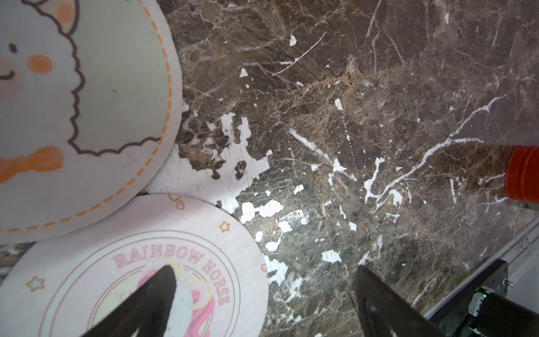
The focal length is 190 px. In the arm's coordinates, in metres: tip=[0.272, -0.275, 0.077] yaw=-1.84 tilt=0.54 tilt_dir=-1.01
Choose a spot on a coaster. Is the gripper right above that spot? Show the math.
Coaster: pixel (90, 73)
Where the gripper would land: (235, 226)
Error right in the image ≈ -0.088 m
Error up in the image ≈ 0.103 m
Image right, in the arm's axes = (cos(yaw), sin(yaw)) = (cos(-1.84), sin(-1.84)) = (-0.266, -0.964)
Image up, in the arm's axes = (-sin(yaw), cos(yaw)) = (0.964, -0.266)
Move = error right × image right + error up × image up = -0.088 × (-0.266, -0.964) + 0.103 × (0.964, -0.266) = (0.123, 0.057) m
Target = tip + move = (0.272, -0.275) + (0.123, 0.057) = (0.395, -0.218) m
Distance to move = √(0.123² + 0.057²) = 0.136 m
Lined up (within 0.02 m)? 0.136 ≥ 0.02, so no
